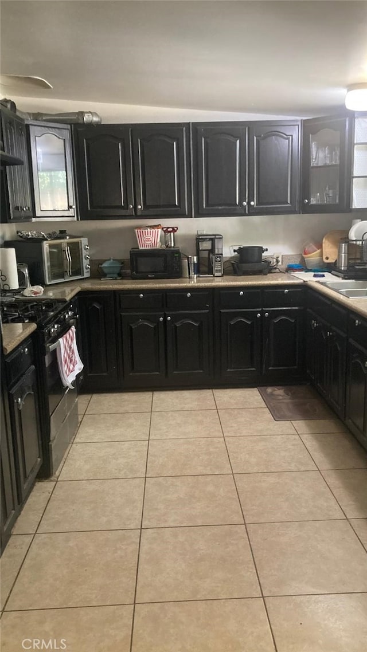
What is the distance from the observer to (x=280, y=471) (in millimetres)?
2959

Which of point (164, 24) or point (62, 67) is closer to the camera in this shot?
point (164, 24)

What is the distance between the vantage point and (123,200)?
4238 millimetres

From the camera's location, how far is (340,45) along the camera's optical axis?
2594mm

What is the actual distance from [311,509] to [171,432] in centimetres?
120

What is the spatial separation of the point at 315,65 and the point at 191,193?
1.52 metres

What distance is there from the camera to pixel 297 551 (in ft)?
7.50

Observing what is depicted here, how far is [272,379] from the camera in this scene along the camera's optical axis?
4301 millimetres

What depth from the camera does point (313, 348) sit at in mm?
3971

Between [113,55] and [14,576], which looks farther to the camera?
[113,55]

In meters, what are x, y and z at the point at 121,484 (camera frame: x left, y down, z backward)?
(0.34, 0.88, -2.89)

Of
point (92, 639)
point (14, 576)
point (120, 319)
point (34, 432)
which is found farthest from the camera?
point (120, 319)

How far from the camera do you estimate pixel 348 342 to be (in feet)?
10.4

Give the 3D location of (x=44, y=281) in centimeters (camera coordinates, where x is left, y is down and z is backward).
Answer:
(105, -34, -395)

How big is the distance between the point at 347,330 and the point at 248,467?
1026 mm

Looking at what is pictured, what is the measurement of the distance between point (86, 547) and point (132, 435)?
1.19m

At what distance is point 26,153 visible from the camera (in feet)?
12.5

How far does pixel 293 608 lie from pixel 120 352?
256 cm

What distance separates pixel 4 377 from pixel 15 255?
5.28ft

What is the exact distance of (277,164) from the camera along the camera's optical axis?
422 centimetres

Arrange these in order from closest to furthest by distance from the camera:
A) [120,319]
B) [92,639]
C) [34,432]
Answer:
1. [92,639]
2. [34,432]
3. [120,319]

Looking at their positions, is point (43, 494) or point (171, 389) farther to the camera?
point (171, 389)

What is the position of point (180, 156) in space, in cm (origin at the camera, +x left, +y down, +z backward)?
(3, -136, -418)
